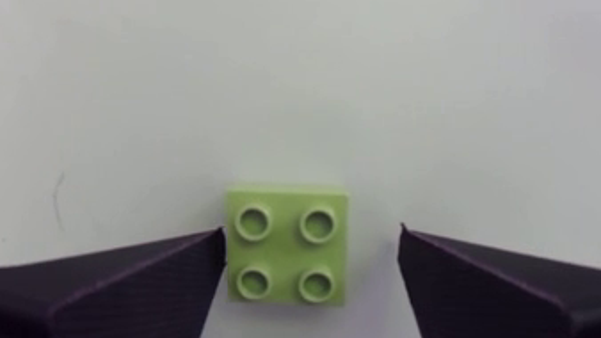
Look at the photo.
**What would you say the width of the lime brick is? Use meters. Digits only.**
0.032

